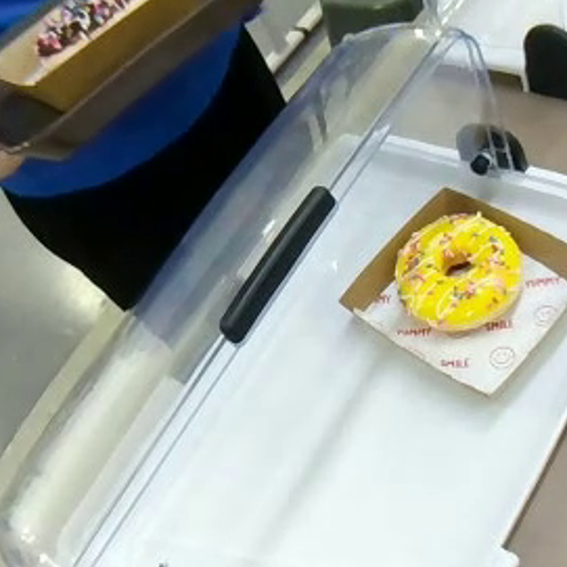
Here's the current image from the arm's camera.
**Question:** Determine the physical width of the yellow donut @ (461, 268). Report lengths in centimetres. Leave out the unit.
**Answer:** 9.3

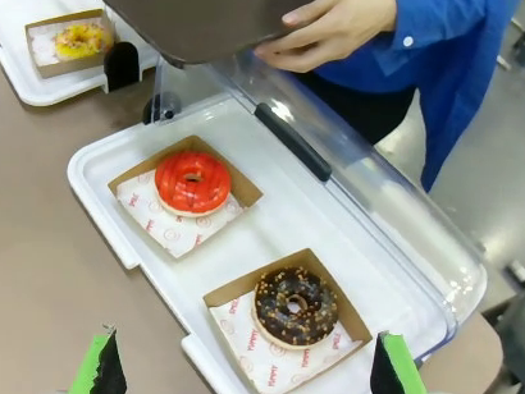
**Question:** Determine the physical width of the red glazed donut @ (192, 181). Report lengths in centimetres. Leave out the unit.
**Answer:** 8.8

